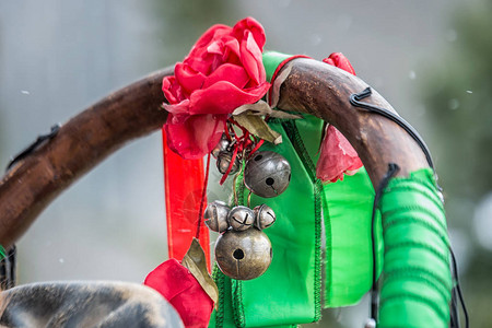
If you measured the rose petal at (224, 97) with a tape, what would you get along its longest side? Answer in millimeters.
Around 62 mm

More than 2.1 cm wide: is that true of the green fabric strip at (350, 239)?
Yes

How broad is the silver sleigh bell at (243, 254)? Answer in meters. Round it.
Around 0.04 m

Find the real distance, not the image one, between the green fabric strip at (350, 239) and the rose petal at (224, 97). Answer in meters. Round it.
Around 0.17 m

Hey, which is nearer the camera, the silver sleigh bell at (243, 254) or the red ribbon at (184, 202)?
The silver sleigh bell

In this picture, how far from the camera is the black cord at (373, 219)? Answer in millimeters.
Around 624 mm

